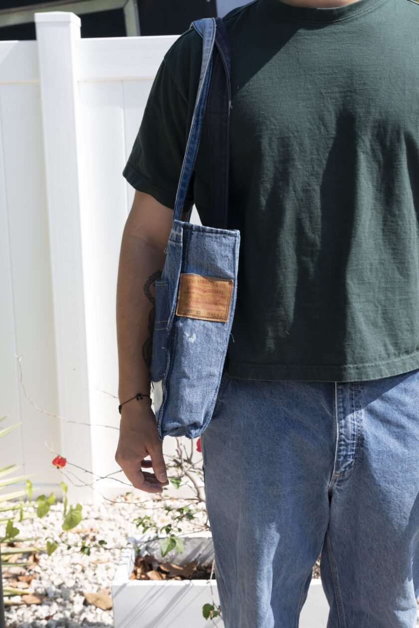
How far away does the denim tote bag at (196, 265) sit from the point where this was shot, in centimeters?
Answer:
around 125.6 cm
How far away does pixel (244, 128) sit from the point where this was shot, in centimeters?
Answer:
around 125.6 cm
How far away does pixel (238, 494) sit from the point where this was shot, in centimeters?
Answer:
around 131.0 cm
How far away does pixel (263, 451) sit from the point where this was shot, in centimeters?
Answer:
around 128.5 cm
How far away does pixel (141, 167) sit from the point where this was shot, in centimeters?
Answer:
around 137.9 cm
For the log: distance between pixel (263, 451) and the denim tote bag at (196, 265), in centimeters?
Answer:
around 29.0 cm
